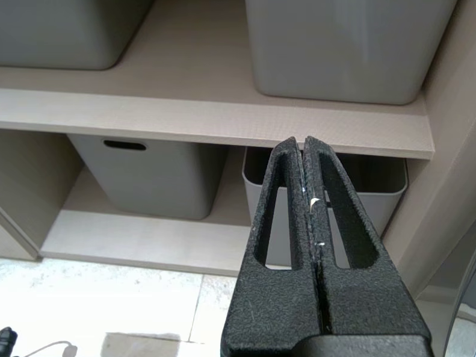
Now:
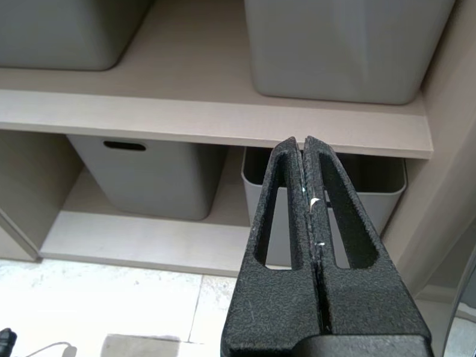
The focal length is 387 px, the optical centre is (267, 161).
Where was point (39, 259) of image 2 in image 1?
[39, 258]
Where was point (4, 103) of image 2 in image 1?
[5, 102]
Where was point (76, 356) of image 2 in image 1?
[77, 355]
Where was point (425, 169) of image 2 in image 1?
[426, 169]
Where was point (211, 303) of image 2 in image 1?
[212, 302]
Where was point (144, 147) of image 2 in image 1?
[144, 147]
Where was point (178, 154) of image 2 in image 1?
[178, 153]
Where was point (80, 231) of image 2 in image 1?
[80, 230]
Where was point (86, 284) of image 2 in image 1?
[86, 283]
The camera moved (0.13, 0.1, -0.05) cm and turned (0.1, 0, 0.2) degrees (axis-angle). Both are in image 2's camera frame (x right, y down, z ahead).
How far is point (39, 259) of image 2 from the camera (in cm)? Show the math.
Match in image 1: (39, 258)
Lens distortion: small
Without the rotation = (39, 258) rotated by (-0.1, 0, -0.2) degrees = (39, 260)
Parallax in y = 260 - 259 = 1 px, too small to triangulate
Depth ~ 87.9 cm
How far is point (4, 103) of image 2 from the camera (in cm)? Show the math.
Match in image 1: (5, 102)
Lens distortion: small
Without the rotation = (5, 102) rotated by (-0.1, 0, -0.2) degrees = (5, 104)
Parallax in x = 5 - 4 = 1 px, too small to triangulate
Depth ~ 56.8 cm
